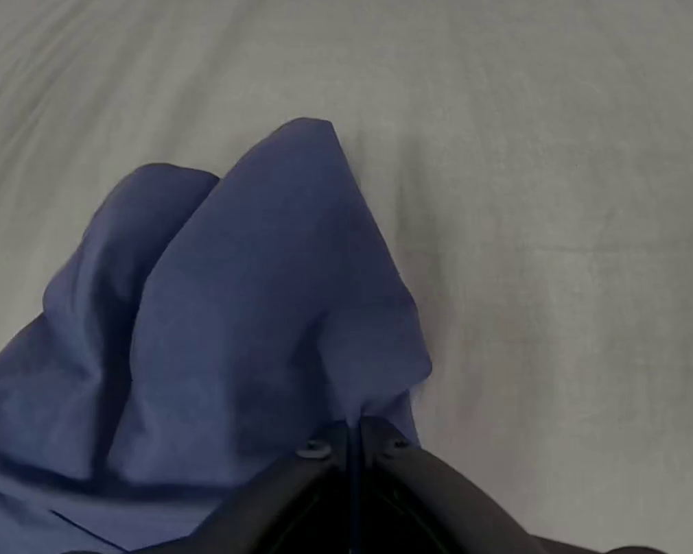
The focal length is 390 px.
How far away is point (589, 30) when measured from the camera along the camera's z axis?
0.21 metres

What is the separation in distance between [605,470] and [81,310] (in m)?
0.19

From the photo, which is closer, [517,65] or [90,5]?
[517,65]

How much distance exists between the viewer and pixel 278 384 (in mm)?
120

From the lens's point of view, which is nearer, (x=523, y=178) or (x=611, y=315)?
(x=611, y=315)

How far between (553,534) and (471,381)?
0.200 feet

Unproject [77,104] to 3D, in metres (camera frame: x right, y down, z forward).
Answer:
(-0.170, -0.104, 0.191)

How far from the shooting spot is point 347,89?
0.594 ft

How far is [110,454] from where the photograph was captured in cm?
12.1

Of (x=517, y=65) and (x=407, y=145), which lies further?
(x=517, y=65)

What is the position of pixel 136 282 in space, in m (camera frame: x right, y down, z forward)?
(-0.079, 0.003, 0.133)

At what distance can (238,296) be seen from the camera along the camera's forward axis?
0.396 feet

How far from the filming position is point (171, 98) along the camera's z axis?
18.5 centimetres

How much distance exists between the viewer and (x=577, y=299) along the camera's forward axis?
13.1 centimetres

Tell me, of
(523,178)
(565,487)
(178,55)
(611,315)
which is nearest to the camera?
(565,487)

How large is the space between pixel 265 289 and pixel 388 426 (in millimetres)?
56

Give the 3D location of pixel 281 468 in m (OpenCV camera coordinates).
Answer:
(-0.015, 0.043, 0.081)

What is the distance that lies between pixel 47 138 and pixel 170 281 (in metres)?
0.16

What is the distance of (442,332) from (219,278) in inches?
2.98

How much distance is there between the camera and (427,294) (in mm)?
134

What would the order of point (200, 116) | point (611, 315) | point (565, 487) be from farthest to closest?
1. point (200, 116)
2. point (611, 315)
3. point (565, 487)

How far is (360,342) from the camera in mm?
125

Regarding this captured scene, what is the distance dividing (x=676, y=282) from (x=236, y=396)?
0.18 m
